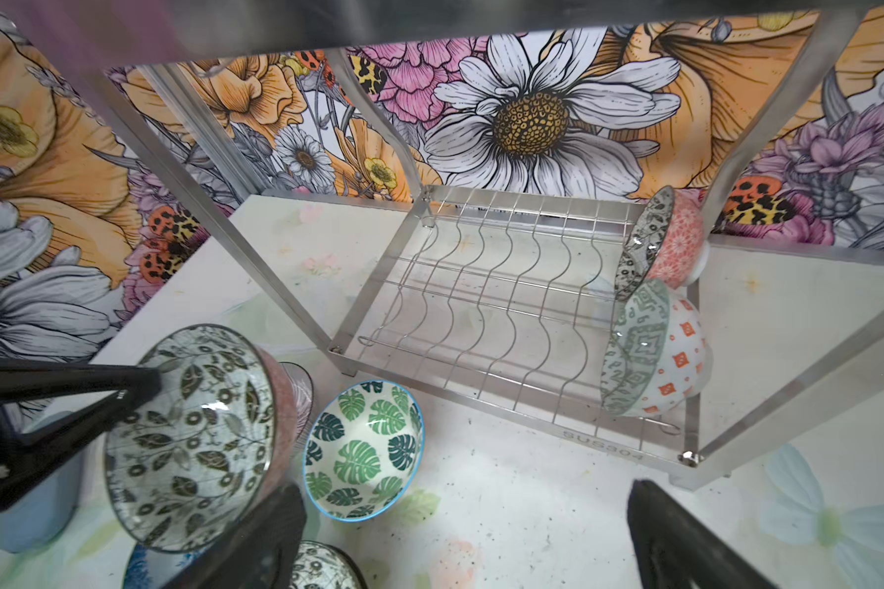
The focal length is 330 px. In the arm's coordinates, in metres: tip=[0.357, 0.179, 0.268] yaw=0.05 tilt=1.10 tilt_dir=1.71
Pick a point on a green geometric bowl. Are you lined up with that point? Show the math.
Green geometric bowl: pixel (368, 435)
Going straight down, the gripper lands at: (514, 545)
Error right in the picture ≈ -0.152 m
Error up in the picture ≈ 0.098 m
Picture right, in the arm's axes = (cos(yaw), sin(yaw)) = (cos(0.05), sin(0.05)) = (0.999, 0.050)
Picture up, in the arm's axes = (-sin(yaw), cos(yaw)) = (-0.050, 0.999)
Move = error right × picture right + error up × picture up = -0.152 × (0.999, 0.050) + 0.098 × (-0.050, 0.999) = (-0.157, 0.090) m
Target = tip + move = (0.357, 0.179) + (-0.157, 0.090) = (0.200, 0.269) m
Length of the move = √((-0.157)² + 0.090²) = 0.181 m
Lined up (within 0.02 m)? 0.181 ≥ 0.02, so no
